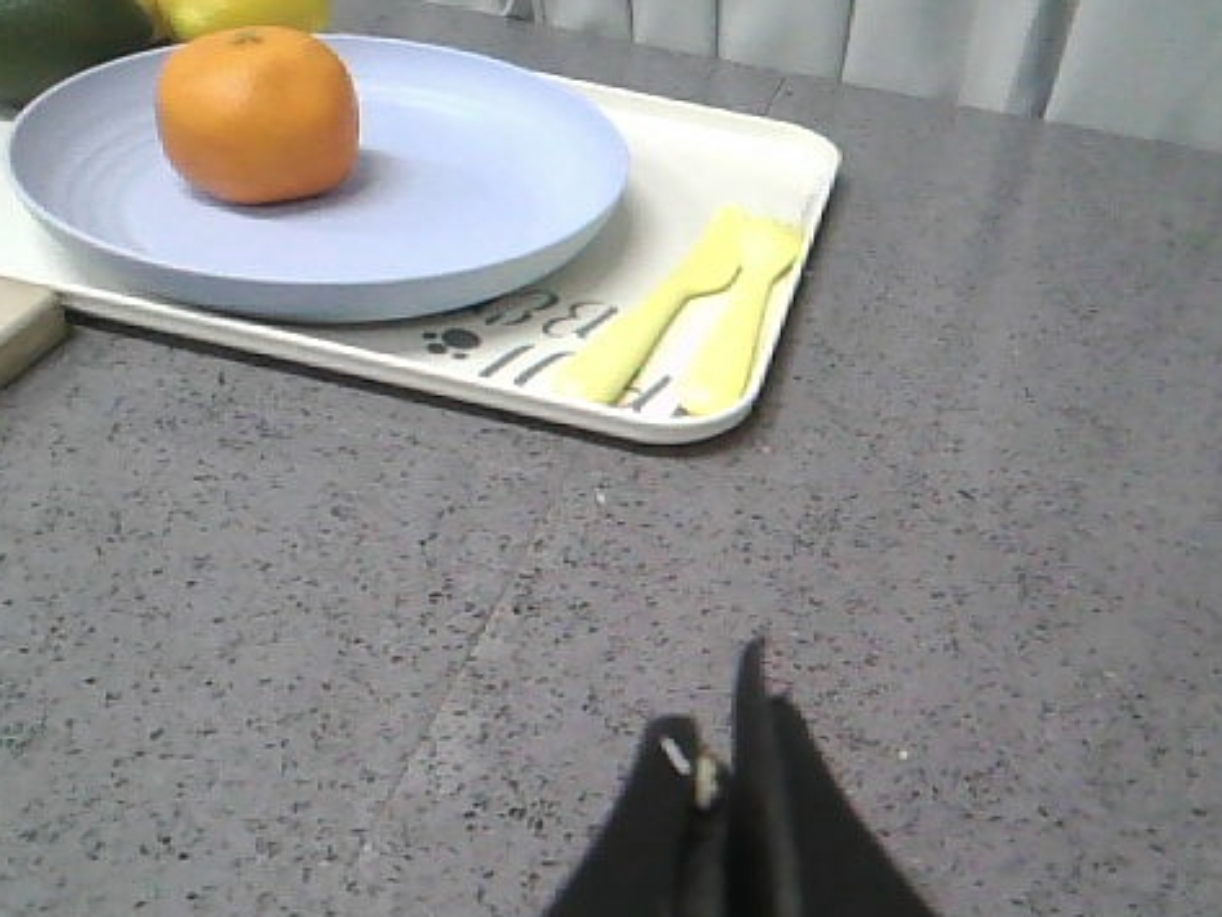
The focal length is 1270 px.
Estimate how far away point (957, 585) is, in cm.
37.0
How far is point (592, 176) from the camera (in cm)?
52.2
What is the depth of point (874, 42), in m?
0.682
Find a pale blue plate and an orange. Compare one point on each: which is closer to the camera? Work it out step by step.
Pale blue plate: pixel (489, 179), depth ≈ 54.5 cm
Orange: pixel (254, 102), depth ≈ 45.4 cm
Depths: 45.4 < 54.5
Closer to the camera: orange
